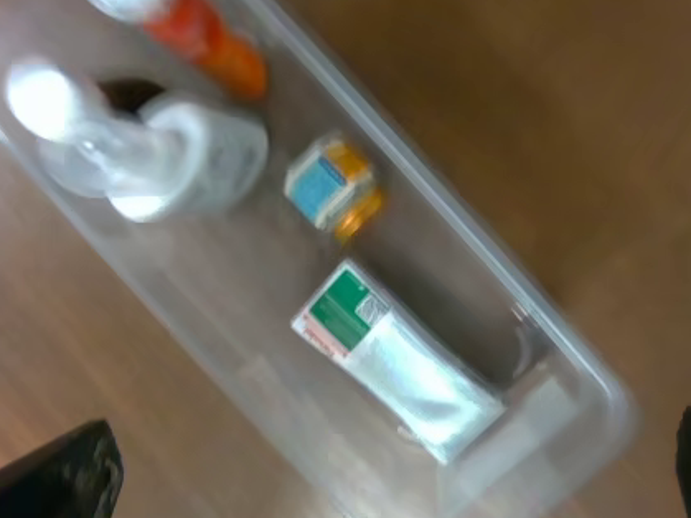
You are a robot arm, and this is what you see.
Q: What's the depth to the spot at pixel (211, 345)? Report lengths in mm. Use a full sentence.
A: The distance between the lens and the spot at pixel (211, 345) is 351 mm.
Q: How long would a straight line from the spot at pixel (211, 345) to the spot at pixel (159, 220) be? Report lengths in mm. Use a full sentence.
A: The spot at pixel (159, 220) lies at a distance from the spot at pixel (211, 345) of about 87 mm.
Q: Estimate the camera's range to the spot at pixel (103, 512). Report lengths in mm. Use a full sentence.
A: Looking through the camera, the spot at pixel (103, 512) is about 85 mm away.
Q: Please give distance of the spot at pixel (650, 251) from the spot at pixel (645, 258). Report lengths in mm. Use a full sentence.
A: The distance separating the spot at pixel (650, 251) and the spot at pixel (645, 258) is roughly 5 mm.
Q: Please verify whether the lens is less than 500 mm from the spot at pixel (159, 220). (yes/no)
A: Yes.
Q: What's the range from the camera to the spot at pixel (521, 164)? Report lengths in mm. Use a full sentence.
A: Measured from the camera, the spot at pixel (521, 164) is 314 mm away.
